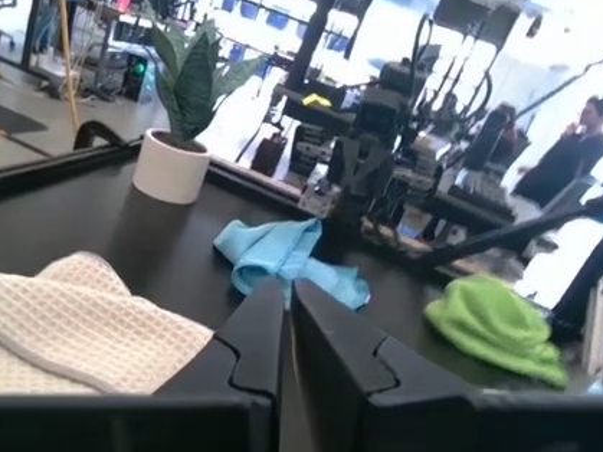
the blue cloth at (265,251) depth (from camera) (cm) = 51.3
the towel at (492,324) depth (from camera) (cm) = 54.9
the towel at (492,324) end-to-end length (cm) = 17.4
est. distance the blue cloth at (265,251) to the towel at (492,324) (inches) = 11.4
